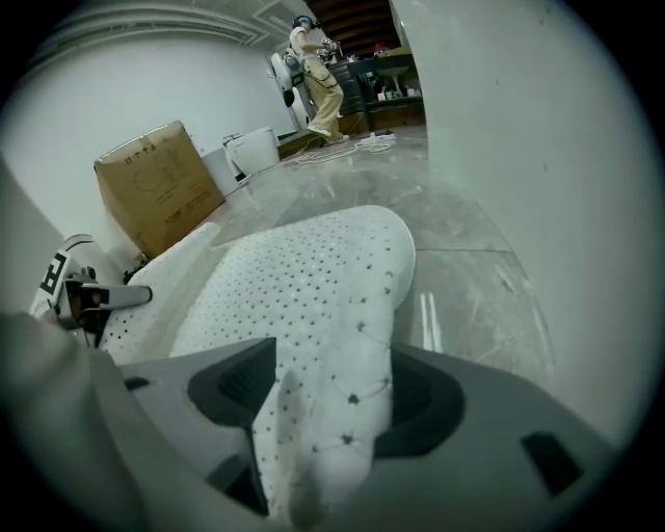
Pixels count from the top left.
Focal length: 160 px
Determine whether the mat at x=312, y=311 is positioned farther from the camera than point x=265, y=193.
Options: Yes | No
No
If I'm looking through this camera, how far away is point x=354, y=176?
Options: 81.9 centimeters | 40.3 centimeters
40.3 centimeters
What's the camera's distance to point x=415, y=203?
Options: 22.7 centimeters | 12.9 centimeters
22.7 centimeters
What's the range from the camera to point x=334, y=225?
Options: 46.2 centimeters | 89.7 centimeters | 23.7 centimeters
23.7 centimeters
